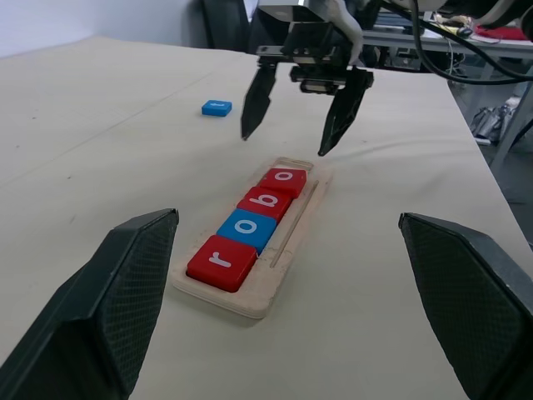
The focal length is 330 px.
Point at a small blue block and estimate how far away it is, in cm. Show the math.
Pixel: (216, 107)
Opposite edges: (202, 107), (231, 109)
Size in the image = √((231 − 202)² + (109 − 107)²) = 29 px
True size ≈ 3.6 cm
Depth = focal length × true size / size in the image = 330 × 3.6 / 29 = 41.0 cm
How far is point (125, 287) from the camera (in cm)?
6.5
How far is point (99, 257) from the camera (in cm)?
6.6
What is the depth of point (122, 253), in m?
0.067
